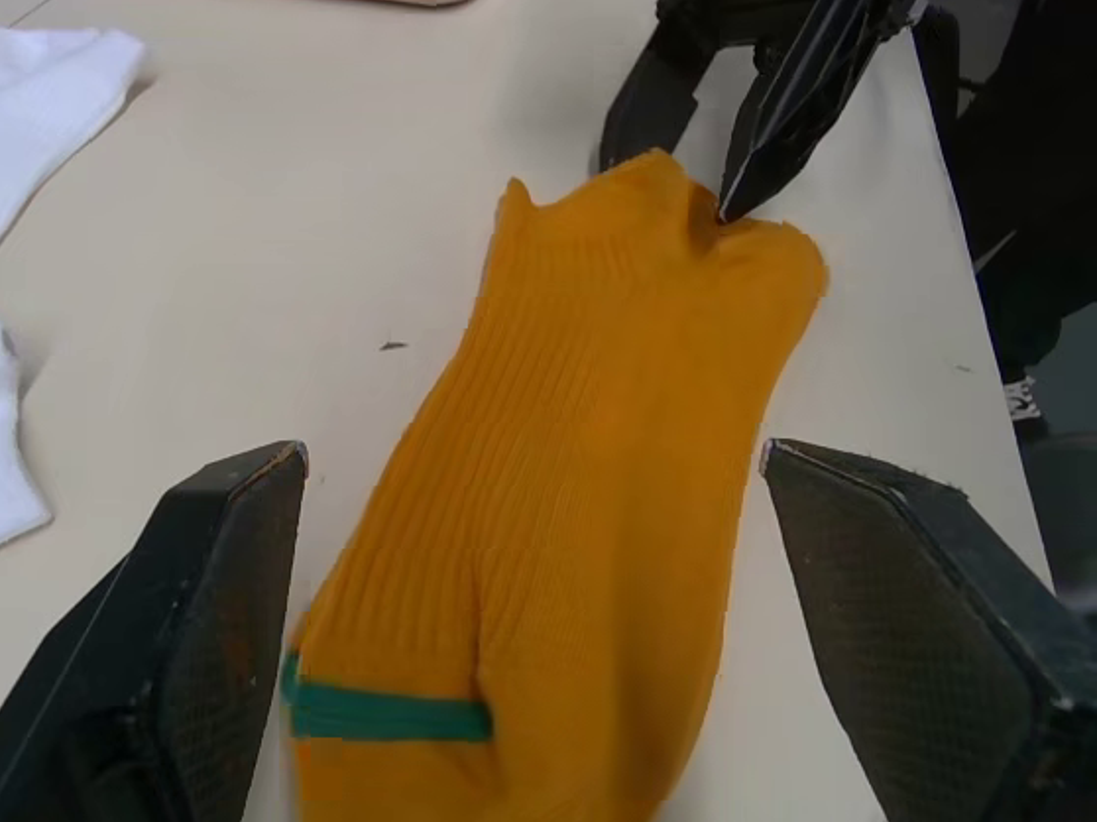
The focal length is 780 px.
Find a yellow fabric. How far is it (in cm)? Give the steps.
Position in the image: (535, 563)
Edge pixels: (389, 462), (722, 619)
Apparent size = √((722 − 389)² + (619 − 462)²) = 368 px
Real size ≈ 7.8 cm
Distance from the camera = focal length × real size / apparent size = 780 × 7.8 / 368 = 16.5 cm
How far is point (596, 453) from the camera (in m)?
0.176
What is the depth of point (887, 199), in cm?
25.4
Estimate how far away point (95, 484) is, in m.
0.181
